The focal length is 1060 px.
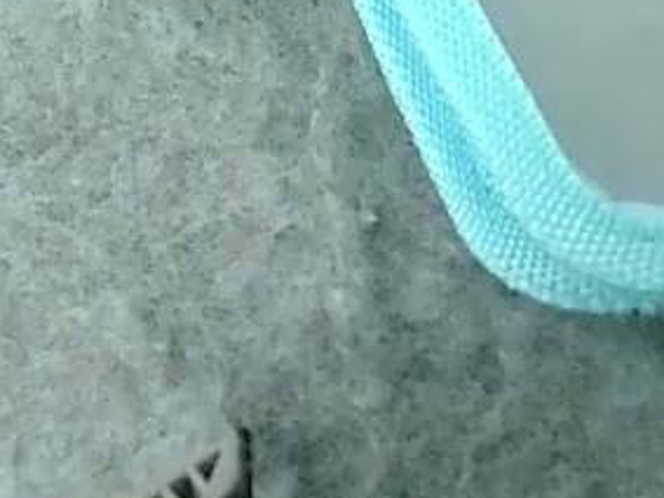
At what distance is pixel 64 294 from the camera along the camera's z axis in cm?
15.4

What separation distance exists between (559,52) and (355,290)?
4.5 cm

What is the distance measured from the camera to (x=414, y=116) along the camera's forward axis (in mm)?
153

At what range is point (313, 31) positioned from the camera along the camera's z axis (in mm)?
158

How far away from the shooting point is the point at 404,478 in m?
0.141

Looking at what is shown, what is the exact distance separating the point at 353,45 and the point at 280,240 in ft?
0.102

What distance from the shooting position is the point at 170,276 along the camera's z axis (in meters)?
0.153

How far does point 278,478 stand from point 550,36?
0.073m

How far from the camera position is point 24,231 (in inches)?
6.20

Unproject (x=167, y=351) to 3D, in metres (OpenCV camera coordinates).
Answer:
(-0.023, 0.014, 0.150)

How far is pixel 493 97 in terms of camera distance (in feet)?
0.492

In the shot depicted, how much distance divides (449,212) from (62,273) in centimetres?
5.7

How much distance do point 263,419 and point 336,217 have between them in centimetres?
3.0

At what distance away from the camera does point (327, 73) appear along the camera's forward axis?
0.512ft

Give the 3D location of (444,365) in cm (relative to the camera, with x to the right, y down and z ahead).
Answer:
(1.5, 1.6, 14.4)

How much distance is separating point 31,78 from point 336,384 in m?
0.066

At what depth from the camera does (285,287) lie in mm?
148

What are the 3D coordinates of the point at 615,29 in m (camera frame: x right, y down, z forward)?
(0.040, -0.031, 0.152)
